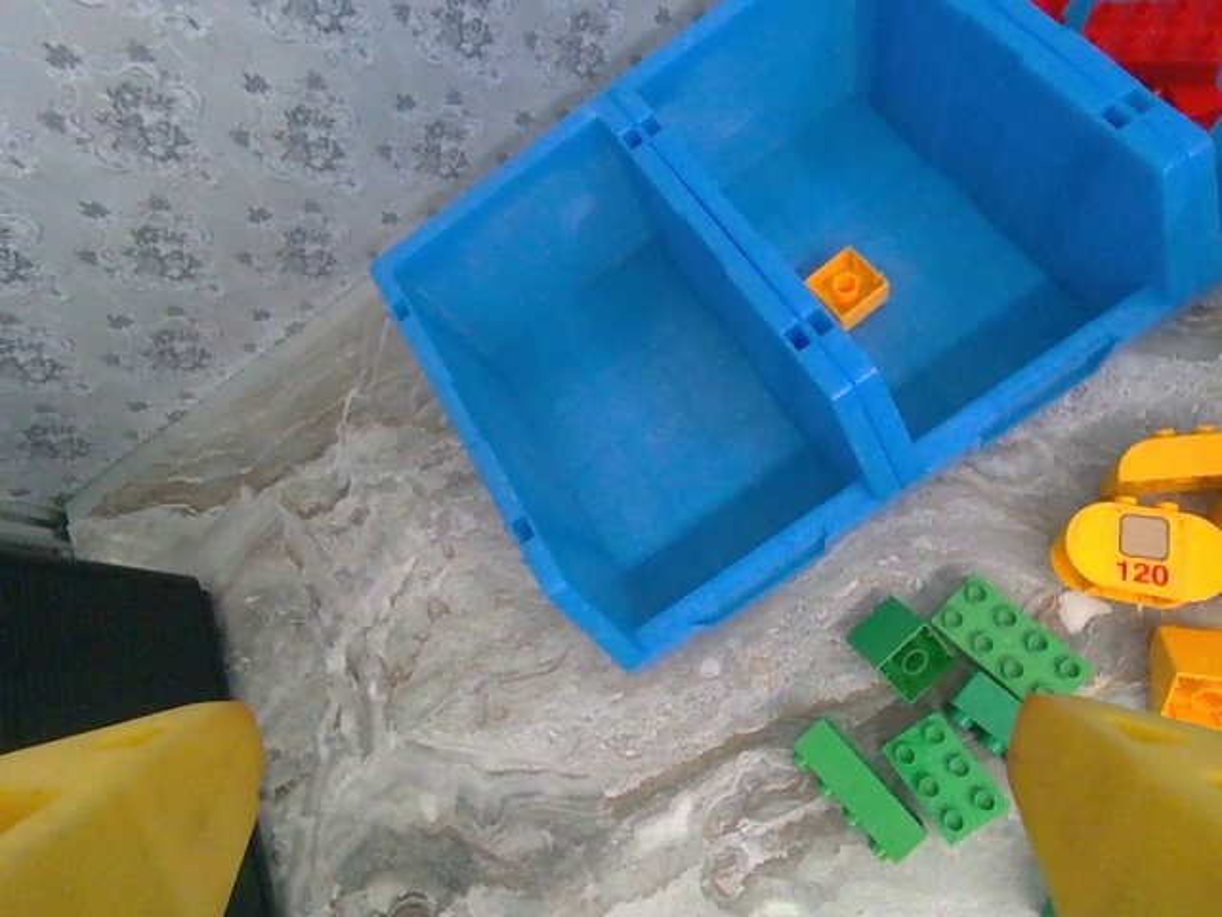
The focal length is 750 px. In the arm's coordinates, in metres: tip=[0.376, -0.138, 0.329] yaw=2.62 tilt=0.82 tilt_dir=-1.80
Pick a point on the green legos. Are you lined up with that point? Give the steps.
Green legos: pixel (946, 780)
Where the gripper would land if it went straight down: (811, 724)
Offset right in the image ≈ 0.059 m
Offset up in the image ≈ -0.024 m
Image right, in the arm's axes = (cos(yaw), sin(yaw)) = (cos(2.62), sin(2.62)) = (-0.867, 0.498)
Image up, in the arm's axes = (-sin(yaw), cos(yaw)) = (-0.498, -0.867)
Move = offset right × image right + offset up × image up = 0.059 × (-0.867, 0.498) + (-0.024) × (-0.498, -0.867) = (-0.039, 0.050) m
New position = tip + move = (0.376, -0.138) + (-0.039, 0.050) = (0.337, -0.088) m
Distance to move = √((-0.039)² + 0.050²) = 0.063 m
Lined up (within 0.02 m)? 0.063 ≥ 0.02, so no
